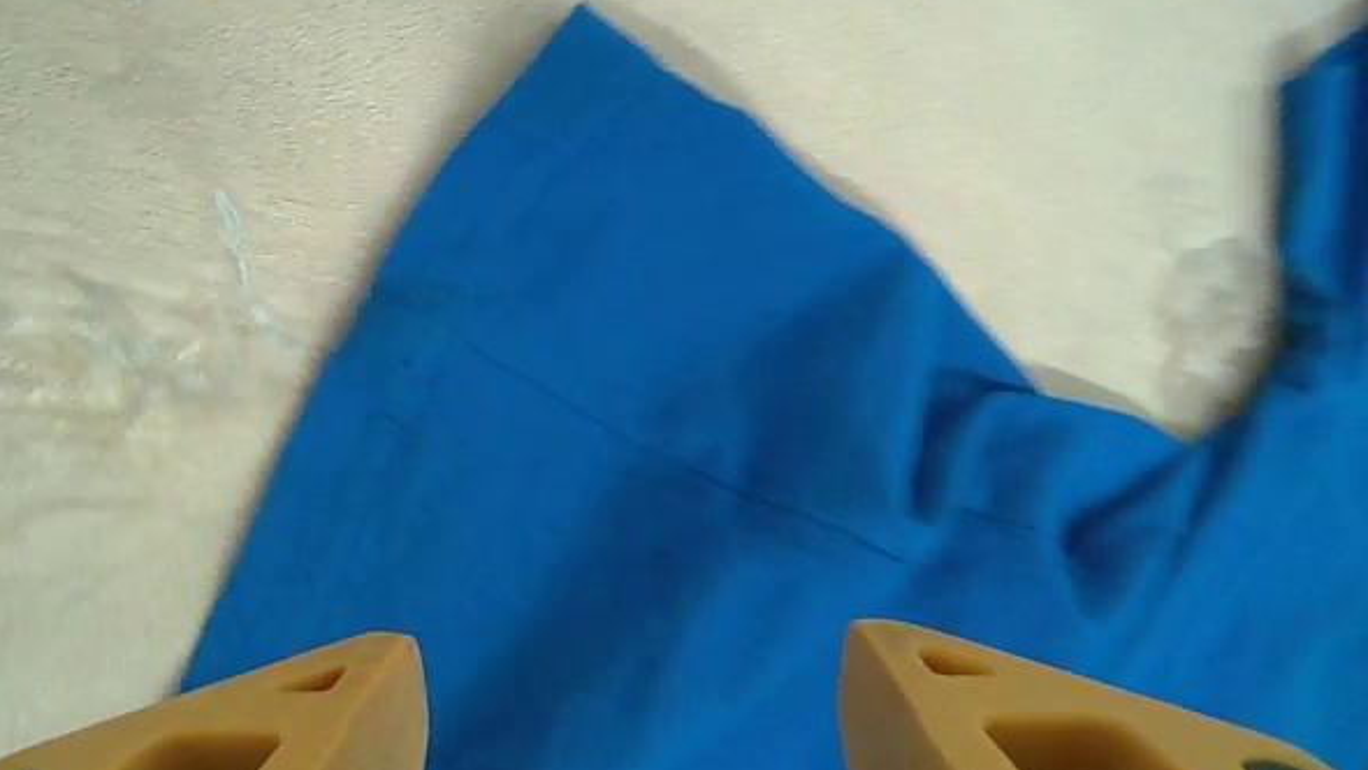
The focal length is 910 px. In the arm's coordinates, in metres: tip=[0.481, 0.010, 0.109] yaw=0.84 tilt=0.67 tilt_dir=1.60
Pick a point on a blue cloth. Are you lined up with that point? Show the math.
Blue cloth: at (655, 420)
Spot straight below the gripper: (403, 519)
Offset right in the image ≈ 0.049 m
Offset up in the image ≈ 0.016 m
Image right, in the arm's axes = (cos(yaw), sin(yaw)) = (cos(0.84), sin(0.84)) = (0.667, 0.745)
Image up, in the arm's axes = (-sin(yaw), cos(yaw)) = (-0.745, 0.667)
Move = offset right × image right + offset up × image up = 0.049 × (0.667, 0.745) + 0.016 × (-0.745, 0.667) = (0.021, 0.047) m
Goal = tip + move = (0.481, 0.010) + (0.021, 0.047) = (0.502, 0.057) m
Length of the move = √(0.021² + 0.047²) = 0.051 m
Lined up (within 0.02 m)? 0.051 ≥ 0.02, so no
